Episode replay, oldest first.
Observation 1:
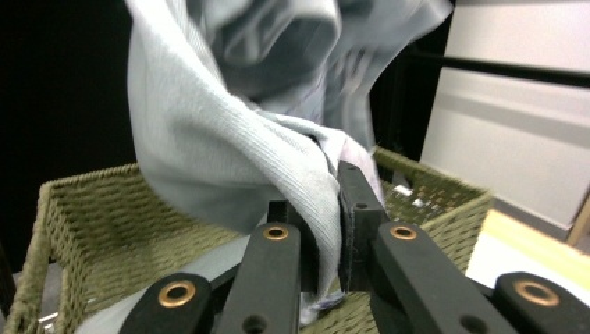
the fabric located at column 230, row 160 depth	86 millimeters.
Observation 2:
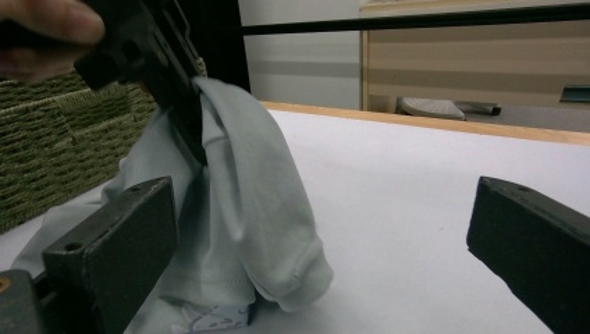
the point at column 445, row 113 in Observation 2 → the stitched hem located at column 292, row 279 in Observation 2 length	1935 millimeters.
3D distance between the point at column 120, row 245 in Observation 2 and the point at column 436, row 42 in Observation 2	1532 millimeters.
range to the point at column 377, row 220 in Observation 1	76 millimeters.
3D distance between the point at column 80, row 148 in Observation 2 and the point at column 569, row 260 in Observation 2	456 millimeters.
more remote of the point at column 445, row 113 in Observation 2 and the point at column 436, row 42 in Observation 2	The point at column 445, row 113 in Observation 2.
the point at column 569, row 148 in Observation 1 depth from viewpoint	1148 millimeters.
